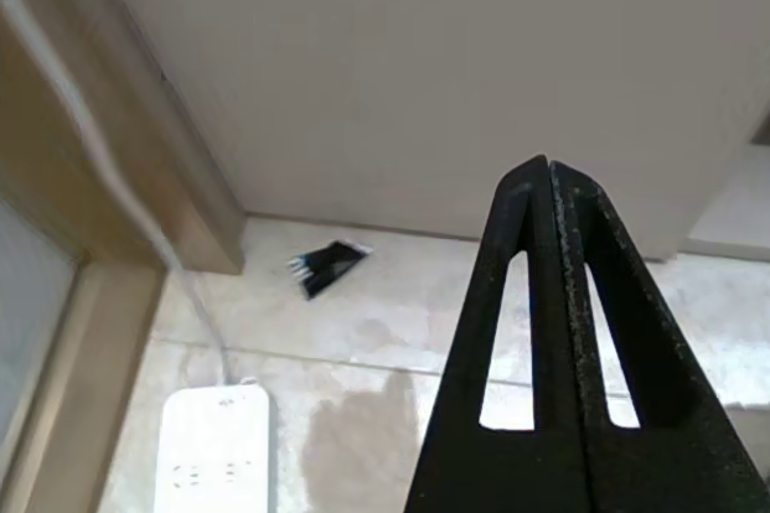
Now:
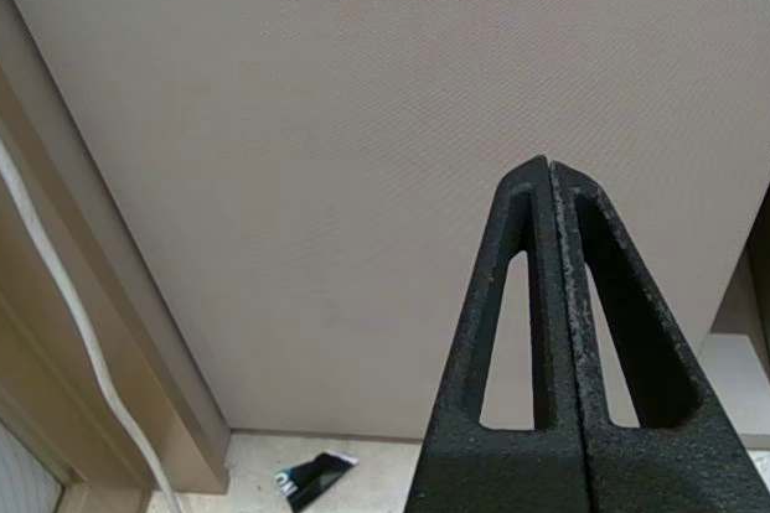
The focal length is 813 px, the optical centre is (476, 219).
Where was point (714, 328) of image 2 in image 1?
[750, 142]
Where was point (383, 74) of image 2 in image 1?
out of view
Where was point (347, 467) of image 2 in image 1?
[361, 256]
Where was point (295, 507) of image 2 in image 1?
[310, 291]
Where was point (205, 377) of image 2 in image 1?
[217, 161]
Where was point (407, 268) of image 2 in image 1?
[428, 63]
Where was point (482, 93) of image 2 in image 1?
out of view
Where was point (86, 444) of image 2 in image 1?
[99, 223]
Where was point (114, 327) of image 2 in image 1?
[117, 111]
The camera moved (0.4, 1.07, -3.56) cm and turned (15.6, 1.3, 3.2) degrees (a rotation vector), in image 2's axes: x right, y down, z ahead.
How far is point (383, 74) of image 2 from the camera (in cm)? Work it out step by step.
Match in image 1: out of view, so can't triangulate
Estimated depth ≈ 41.7 cm
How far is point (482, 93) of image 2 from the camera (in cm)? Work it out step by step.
Match in image 1: out of view, so can't triangulate
Estimated depth ≈ 42.4 cm
